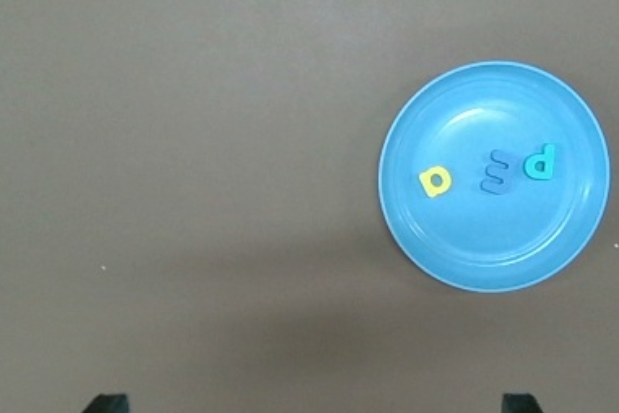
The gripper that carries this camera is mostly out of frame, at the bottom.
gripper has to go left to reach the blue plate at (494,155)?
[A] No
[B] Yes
A
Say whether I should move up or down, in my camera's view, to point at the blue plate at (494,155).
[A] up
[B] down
A
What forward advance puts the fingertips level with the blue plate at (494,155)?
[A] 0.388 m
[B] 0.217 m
A
